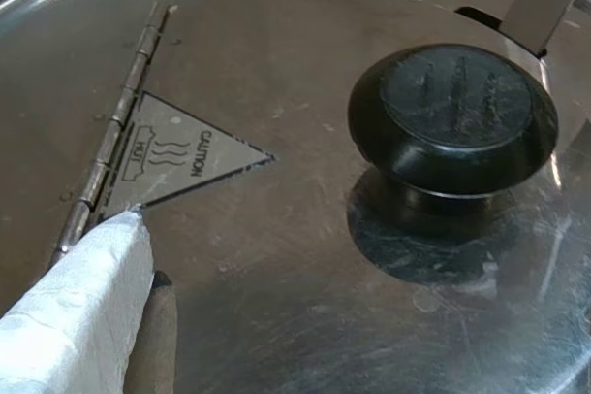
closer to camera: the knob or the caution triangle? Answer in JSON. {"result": "knob"}
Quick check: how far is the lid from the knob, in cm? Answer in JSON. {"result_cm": 5.2}
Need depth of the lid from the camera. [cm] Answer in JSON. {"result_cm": 12.6}
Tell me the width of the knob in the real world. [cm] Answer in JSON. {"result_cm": 4.4}
